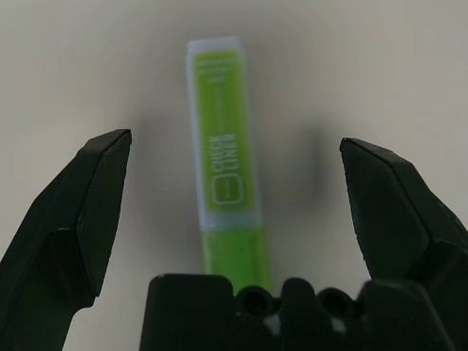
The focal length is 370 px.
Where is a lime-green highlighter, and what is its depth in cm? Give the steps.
Location: (230, 216)
Endpoints: (196, 168), (254, 162)
Size in pixels = sqrt((254 - 196)^2 + (168 - 162)^2) = 58 px
True size: about 2.2 cm
Depth = focal length * true size / size in pixels = 370 * 2.2 / 58 = 14.0 cm
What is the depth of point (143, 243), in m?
0.152
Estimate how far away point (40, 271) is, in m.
0.070
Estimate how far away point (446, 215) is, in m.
0.081
